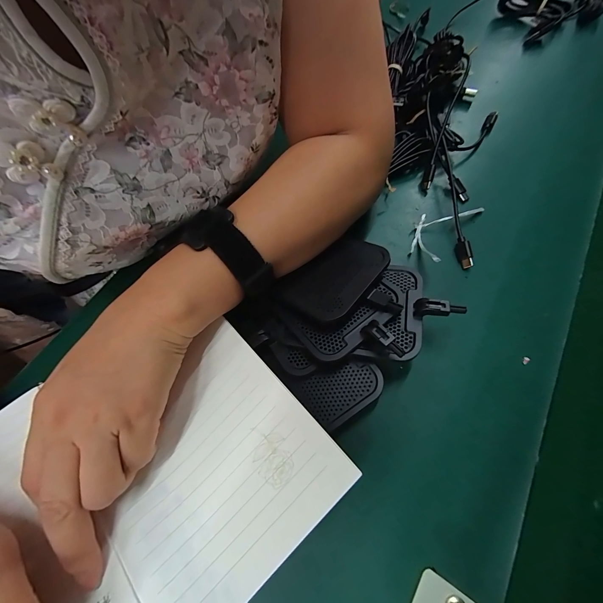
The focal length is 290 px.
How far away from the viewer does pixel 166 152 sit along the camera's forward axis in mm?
190

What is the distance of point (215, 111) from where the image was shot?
0.612ft

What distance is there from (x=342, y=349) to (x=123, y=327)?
135 mm

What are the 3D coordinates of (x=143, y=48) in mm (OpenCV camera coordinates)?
(-81, -130, 146)

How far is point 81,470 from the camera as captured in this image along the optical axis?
0.14 meters

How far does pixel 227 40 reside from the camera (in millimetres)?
160

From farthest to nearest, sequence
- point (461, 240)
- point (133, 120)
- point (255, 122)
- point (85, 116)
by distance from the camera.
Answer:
point (461, 240)
point (255, 122)
point (133, 120)
point (85, 116)

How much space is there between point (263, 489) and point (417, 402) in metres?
0.12

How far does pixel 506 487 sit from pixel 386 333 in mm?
117

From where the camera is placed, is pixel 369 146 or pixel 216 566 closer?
pixel 216 566

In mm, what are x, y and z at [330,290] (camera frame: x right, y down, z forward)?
(21, -8, 207)

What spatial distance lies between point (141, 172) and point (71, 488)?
182 millimetres

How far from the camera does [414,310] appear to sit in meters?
0.20

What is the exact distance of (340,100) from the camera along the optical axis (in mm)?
190

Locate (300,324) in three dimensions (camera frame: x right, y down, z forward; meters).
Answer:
(0.000, 0.017, 0.208)

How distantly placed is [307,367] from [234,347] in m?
0.05

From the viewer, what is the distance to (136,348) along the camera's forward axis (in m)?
0.16

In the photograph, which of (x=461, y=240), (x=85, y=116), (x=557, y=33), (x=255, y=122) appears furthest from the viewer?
(x=557, y=33)

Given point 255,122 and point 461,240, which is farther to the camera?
point 461,240

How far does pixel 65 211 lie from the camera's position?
0.16 meters

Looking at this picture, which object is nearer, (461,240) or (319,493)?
(319,493)

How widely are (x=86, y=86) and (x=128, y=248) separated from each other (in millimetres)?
95

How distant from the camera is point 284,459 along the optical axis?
0.17 metres
